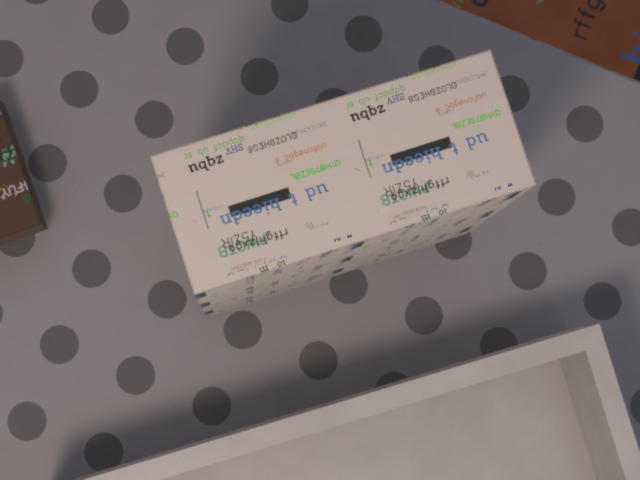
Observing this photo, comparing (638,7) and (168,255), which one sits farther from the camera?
(638,7)

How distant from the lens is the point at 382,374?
84.5 cm

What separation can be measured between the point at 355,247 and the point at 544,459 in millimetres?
231

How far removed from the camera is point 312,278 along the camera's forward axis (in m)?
0.803

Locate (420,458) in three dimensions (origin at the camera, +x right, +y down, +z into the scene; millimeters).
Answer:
(55, 121, 838)

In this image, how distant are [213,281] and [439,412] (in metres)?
0.243

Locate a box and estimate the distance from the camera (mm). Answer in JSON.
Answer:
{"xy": [343, 182], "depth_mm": 646}

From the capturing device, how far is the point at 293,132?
0.647 meters

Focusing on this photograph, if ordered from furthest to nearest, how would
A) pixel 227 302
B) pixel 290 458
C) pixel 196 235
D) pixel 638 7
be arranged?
1. pixel 638 7
2. pixel 290 458
3. pixel 227 302
4. pixel 196 235

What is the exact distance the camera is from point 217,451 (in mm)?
762

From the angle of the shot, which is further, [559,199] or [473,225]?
[559,199]

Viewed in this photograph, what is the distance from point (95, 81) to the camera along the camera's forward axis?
853 millimetres

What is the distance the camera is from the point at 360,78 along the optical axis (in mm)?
861

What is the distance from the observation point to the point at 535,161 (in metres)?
0.861

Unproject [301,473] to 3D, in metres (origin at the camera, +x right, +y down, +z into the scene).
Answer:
(-0.010, 0.128, 0.834)

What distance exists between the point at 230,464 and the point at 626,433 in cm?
21.5

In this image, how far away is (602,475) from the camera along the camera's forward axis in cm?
82.3

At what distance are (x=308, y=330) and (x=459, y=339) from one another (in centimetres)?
8.5
